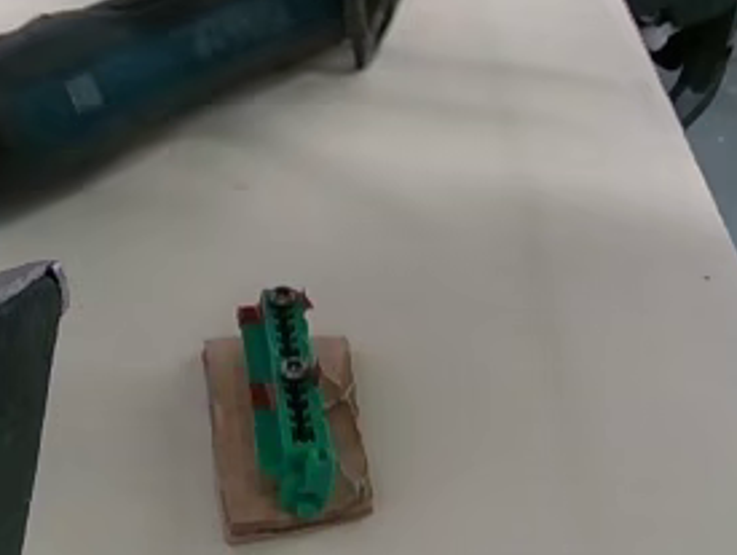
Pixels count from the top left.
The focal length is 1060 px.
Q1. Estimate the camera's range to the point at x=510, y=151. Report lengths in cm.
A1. 30.0 centimetres

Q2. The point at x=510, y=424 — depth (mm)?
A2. 216 millimetres

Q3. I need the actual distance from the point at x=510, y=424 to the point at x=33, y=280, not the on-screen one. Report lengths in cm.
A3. 13.9 centimetres

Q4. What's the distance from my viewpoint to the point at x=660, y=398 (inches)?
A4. 8.9 inches

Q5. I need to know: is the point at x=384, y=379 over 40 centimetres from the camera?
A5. nope

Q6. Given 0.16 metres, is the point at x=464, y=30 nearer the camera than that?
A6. nope

